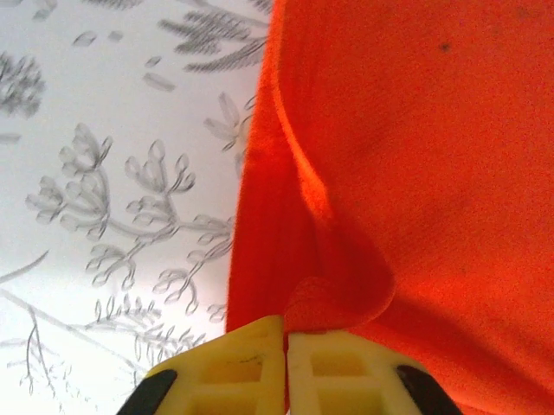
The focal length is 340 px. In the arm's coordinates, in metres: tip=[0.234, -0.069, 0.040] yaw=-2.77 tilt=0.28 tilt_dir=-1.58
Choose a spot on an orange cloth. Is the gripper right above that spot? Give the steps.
Orange cloth: pixel (395, 220)
Going straight down, the gripper lands at: (278, 294)
Offset right in the image ≈ 0.040 m
Offset up in the image ≈ 0.025 m
Image right, in the arm's axes = (cos(yaw), sin(yaw)) = (cos(-2.77), sin(-2.77)) = (-0.932, -0.363)
Image up, in the arm's axes = (-sin(yaw), cos(yaw)) = (0.363, -0.932)
Move = offset right × image right + offset up × image up = 0.040 × (-0.932, -0.363) + 0.025 × (0.363, -0.932) = (-0.028, -0.038) m
Goal = tip + move = (0.234, -0.069) + (-0.028, -0.038) = (0.206, -0.107) m
Distance to move = √((-0.028)² + (-0.038)²) = 0.047 m
Lined up (within 0.02 m)? 0.047 ≥ 0.02, so no
